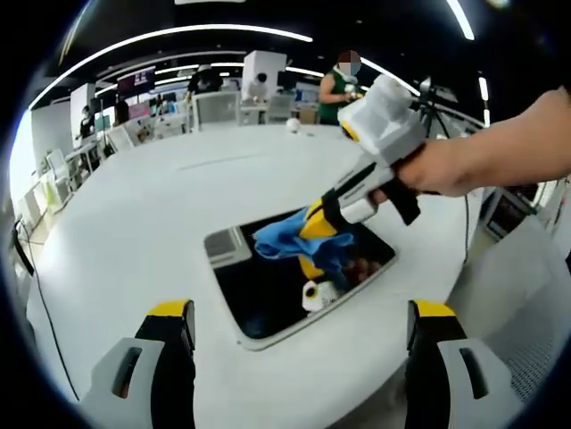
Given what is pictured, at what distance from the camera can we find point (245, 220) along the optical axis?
283 mm

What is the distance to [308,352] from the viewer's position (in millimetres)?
137

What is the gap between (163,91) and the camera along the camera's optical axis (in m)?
3.70

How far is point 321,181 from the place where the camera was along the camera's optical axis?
0.42 metres

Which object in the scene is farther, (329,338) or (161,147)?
(161,147)

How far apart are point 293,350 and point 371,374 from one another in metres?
0.08

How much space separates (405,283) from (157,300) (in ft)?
0.98

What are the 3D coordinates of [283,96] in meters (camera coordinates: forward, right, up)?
(2.633, -0.211, 1.979)

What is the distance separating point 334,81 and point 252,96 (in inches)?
102.25

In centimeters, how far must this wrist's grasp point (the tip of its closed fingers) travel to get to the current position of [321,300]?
7.2

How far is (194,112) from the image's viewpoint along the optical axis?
133.7cm

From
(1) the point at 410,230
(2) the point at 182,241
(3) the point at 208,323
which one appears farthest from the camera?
(1) the point at 410,230

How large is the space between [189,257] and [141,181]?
13.51 inches

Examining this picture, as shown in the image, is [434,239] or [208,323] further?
[434,239]

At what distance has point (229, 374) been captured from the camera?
111 mm

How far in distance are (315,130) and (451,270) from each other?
101.6 cm

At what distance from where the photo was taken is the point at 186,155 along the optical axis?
20.92 inches

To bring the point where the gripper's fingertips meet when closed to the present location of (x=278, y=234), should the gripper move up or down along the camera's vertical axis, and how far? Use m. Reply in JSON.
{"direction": "up", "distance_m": 0.032}

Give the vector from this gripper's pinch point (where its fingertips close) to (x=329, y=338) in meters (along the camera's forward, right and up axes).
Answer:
(0.026, 0.034, -0.061)

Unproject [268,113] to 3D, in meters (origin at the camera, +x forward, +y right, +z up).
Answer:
(2.691, -0.451, 1.693)

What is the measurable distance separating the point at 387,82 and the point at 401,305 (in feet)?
0.75

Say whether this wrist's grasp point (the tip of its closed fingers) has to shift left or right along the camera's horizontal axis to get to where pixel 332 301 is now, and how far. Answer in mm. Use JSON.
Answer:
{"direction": "right", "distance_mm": 40}

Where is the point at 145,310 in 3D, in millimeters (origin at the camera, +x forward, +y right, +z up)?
(137, -161, -98)

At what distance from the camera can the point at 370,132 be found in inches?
5.57

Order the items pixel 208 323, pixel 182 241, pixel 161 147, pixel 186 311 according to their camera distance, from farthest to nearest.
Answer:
pixel 161 147 → pixel 182 241 → pixel 208 323 → pixel 186 311

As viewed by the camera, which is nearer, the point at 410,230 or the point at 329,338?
the point at 329,338

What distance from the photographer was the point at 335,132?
3.552 feet
